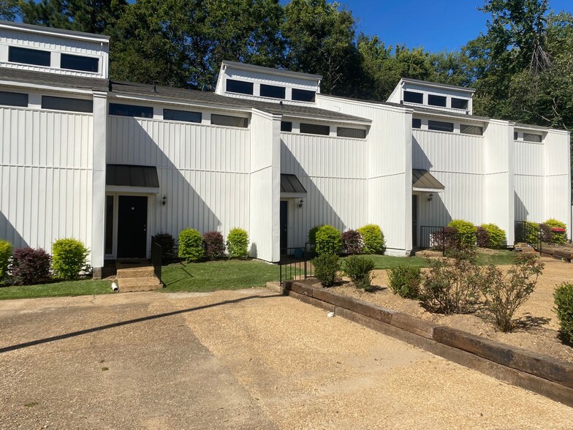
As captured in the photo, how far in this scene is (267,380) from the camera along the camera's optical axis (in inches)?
174

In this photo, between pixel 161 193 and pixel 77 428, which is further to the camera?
pixel 161 193

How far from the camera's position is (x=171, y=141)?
1451 centimetres

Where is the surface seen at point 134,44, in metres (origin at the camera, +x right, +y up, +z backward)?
(-11.86, 13.29, -30.42)

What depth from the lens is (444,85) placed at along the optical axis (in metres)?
24.4

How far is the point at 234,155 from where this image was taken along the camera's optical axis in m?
15.3

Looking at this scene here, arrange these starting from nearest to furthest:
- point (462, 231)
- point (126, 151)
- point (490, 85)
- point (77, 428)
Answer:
point (77, 428) → point (126, 151) → point (462, 231) → point (490, 85)

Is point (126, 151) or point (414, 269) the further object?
point (126, 151)

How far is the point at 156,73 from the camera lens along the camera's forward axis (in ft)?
100

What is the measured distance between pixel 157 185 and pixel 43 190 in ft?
11.0

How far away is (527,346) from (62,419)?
16.3 ft

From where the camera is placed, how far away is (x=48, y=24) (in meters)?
31.1

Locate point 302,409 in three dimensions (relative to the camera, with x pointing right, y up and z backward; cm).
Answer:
(15, -185, -372)

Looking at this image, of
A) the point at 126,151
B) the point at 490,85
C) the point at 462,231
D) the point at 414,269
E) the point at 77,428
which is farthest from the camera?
the point at 490,85

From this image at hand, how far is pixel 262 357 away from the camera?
5.17 m

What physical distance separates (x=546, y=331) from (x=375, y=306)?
7.83 ft

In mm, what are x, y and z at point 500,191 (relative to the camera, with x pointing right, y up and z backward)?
(9823, 1058, -17953)

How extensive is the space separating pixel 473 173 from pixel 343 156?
22.1 ft

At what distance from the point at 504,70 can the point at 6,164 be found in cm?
3539

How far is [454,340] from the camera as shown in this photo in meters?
4.86

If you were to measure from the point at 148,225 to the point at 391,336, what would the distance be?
34.8 ft

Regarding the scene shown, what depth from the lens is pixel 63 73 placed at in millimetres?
17891

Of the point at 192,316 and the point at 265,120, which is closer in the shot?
the point at 192,316
